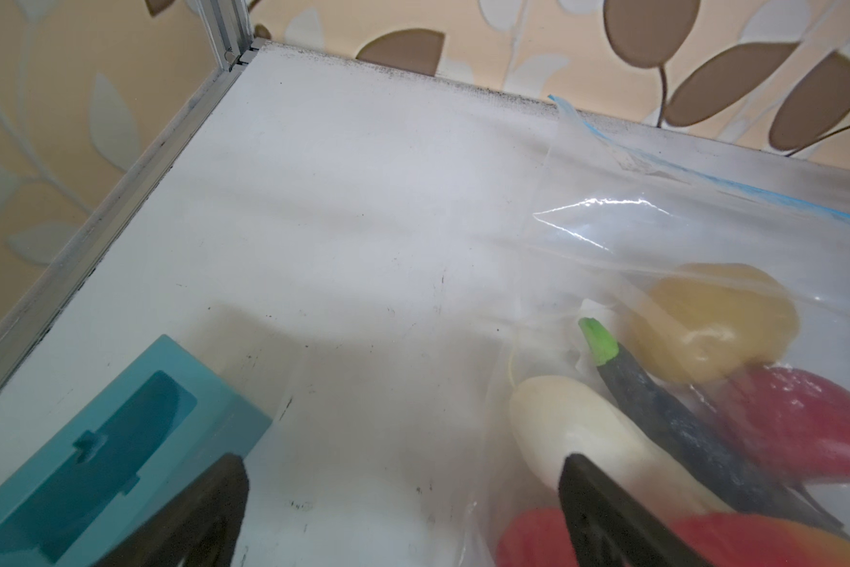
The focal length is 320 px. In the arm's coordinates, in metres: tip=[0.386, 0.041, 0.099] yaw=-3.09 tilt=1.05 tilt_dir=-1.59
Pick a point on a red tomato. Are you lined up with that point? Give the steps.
Red tomato: pixel (773, 398)
Spot straight below the gripper: (381, 493)
Offset right in the picture ≈ 0.197 m
Offset up in the picture ≈ 0.035 m
Picture right, in the arm's axes = (cos(yaw), sin(yaw)) = (cos(-3.09), sin(-3.09)) = (-0.999, -0.052)
Picture up, in the arm's axes = (-sin(yaw), cos(yaw)) = (0.052, -0.999)
Move = offset right × picture right + offset up × picture up = 0.197 × (-0.999, -0.052) + 0.035 × (0.052, -0.999) = (-0.195, -0.045) m
Target = tip + move = (0.386, 0.041) + (-0.195, -0.045) = (0.191, -0.004) m
Length of the move = √((-0.195)² + (-0.045)²) = 0.200 m
Lined up (within 0.02 m)? 0.200 ≥ 0.02, so no
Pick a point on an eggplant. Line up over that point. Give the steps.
Eggplant: pixel (718, 466)
Spot straight below the gripper: (381, 493)
Offset right in the picture ≈ 0.162 m
Offset up in the picture ≈ 0.008 m
Picture right, in the arm's axes = (cos(yaw), sin(yaw)) = (cos(-3.09), sin(-3.09)) = (-0.999, -0.052)
Picture up, in the arm's axes = (-sin(yaw), cos(yaw)) = (0.052, -0.999)
Move = offset right × picture right + offset up × picture up = 0.162 × (-0.999, -0.052) + 0.008 × (0.052, -0.999) = (-0.161, -0.016) m
Target = tip + move = (0.386, 0.041) + (-0.161, -0.016) = (0.225, 0.025) m
Length of the move = √((-0.161)² + (-0.016)²) = 0.162 m
Lined up before the move (within 0.02 m)? 0.162 ≥ 0.02, so no
